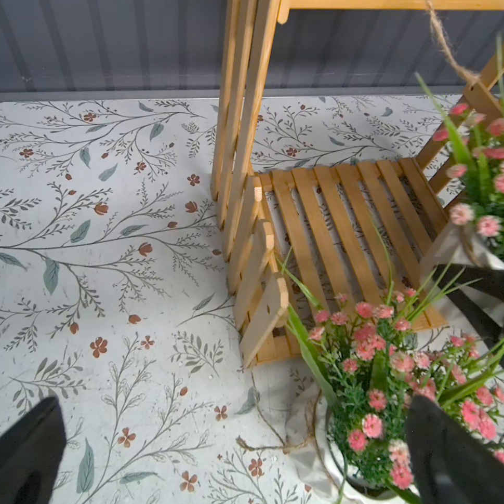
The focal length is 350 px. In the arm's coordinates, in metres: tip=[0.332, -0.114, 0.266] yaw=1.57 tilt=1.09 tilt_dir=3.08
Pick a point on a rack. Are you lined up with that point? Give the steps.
Rack: at (384, 193)
Spot straight below the gripper: (198, 457)
Offset right in the picture: about 0.223 m
Offset up in the picture: about 0.266 m
Picture right, in the arm's axes = (cos(yaw), sin(yaw)) = (cos(1.57), sin(1.57)) = (0.001, 1.000)
Picture up, in the arm's axes = (-sin(yaw), cos(yaw)) = (-1.000, 0.001)
Move = offset right * picture right + offset up * picture up = 0.223 * (0.001, 1.000) + 0.266 * (-1.000, 0.001) = (-0.266, 0.223) m
Target = tip + move = (0.332, -0.114) + (-0.266, 0.223) = (0.066, 0.109) m
Distance to move = sqrt((-0.266)^2 + 0.223^2) = 0.347 m
Lined up (within 0.02 m)? 0.347 >= 0.02, so no
